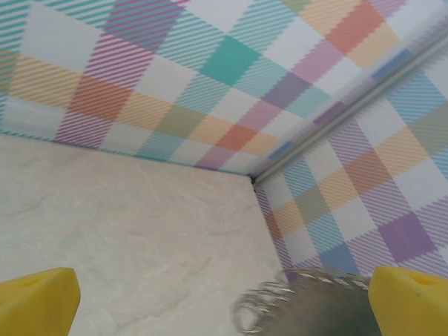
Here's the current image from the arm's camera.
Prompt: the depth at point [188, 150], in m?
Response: Looks like 0.744 m.

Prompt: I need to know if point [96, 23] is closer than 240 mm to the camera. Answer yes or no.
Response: no

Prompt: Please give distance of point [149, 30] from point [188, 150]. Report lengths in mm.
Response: They're about 343 mm apart.

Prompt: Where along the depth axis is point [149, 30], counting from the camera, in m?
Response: About 0.446 m.

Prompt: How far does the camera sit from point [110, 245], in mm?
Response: I'd say 517 mm.

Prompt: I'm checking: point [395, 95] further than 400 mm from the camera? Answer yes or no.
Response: yes

